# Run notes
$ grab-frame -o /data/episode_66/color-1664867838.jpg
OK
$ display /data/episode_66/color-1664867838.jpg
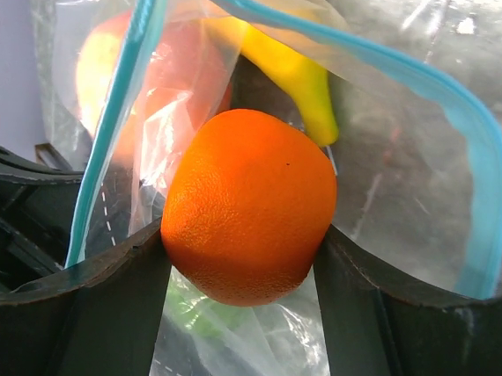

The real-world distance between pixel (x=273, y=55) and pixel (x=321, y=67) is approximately 2.2 centimetres.
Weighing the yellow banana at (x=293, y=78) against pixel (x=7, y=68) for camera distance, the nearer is the yellow banana at (x=293, y=78).
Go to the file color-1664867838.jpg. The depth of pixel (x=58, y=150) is 50.4 centimetres.
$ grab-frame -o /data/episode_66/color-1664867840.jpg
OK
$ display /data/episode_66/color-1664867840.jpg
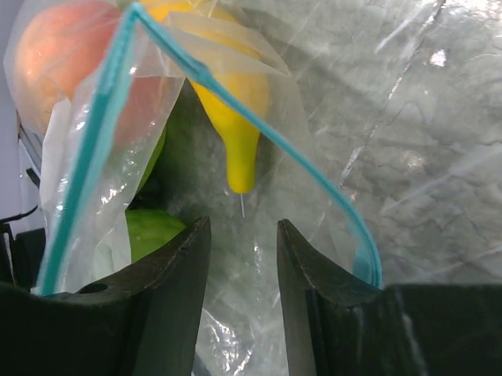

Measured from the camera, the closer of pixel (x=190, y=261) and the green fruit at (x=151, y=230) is pixel (x=190, y=261).
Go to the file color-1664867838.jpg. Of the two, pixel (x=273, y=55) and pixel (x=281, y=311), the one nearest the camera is pixel (x=273, y=55).
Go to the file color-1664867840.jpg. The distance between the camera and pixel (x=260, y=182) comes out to 18.8 centimetres.
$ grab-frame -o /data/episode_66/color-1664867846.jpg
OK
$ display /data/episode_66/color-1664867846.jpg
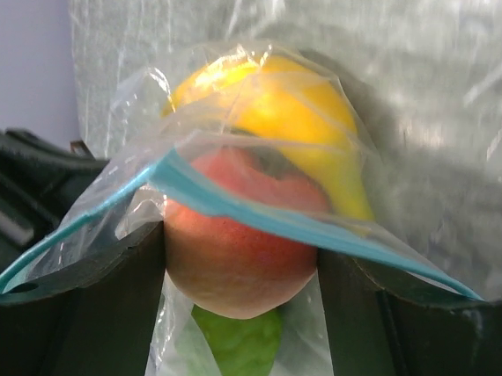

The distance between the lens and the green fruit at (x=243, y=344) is 19.0 centimetres.
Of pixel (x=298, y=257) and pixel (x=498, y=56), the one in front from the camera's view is pixel (x=498, y=56).
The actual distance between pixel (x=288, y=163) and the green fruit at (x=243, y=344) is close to 11.3 centimetres.
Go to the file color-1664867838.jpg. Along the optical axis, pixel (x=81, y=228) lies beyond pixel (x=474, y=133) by 4.0 centimetres.
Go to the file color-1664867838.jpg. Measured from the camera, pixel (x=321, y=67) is 15.2 centimetres away.
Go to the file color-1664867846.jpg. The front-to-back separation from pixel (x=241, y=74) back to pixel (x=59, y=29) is 31.6 centimetres.
